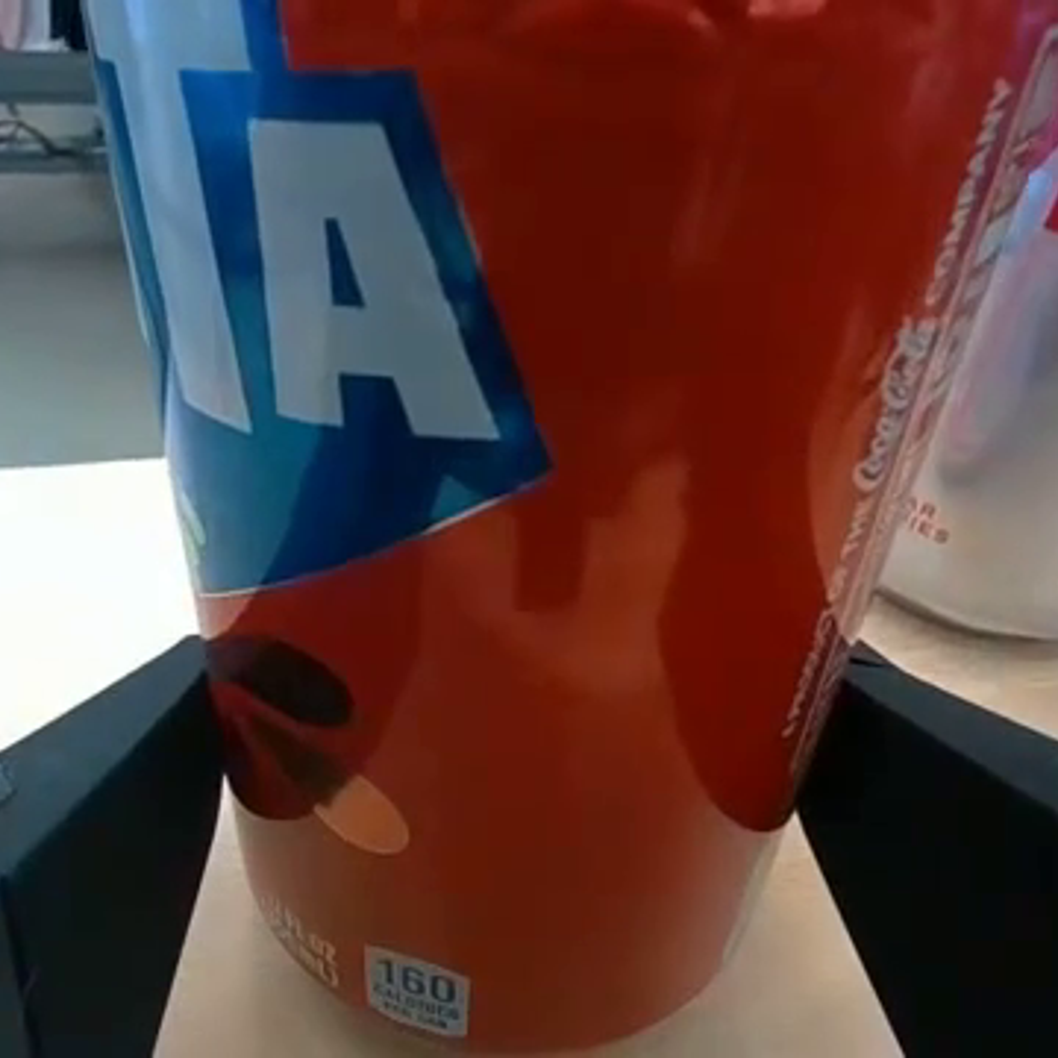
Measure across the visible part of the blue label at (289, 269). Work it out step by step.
Actual size ≈ 3.0 cm
Opposite edges: (221, 65), (382, 547)
Size in the image = √((382 − 221)² + (547 − 65)²) = 508 px
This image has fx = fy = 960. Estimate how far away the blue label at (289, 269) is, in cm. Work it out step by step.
Distance from the camera = focal length × actual size / size in the image = 960 × 3.0 / 508 = 5.7 cm
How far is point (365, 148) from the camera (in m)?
0.049
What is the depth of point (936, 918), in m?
0.084
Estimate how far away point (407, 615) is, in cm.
6.6
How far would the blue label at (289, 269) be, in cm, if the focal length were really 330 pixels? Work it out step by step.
Distance from the camera = focal length × actual size / size in the image = 330 × 3.0 / 508 = 1.9 cm
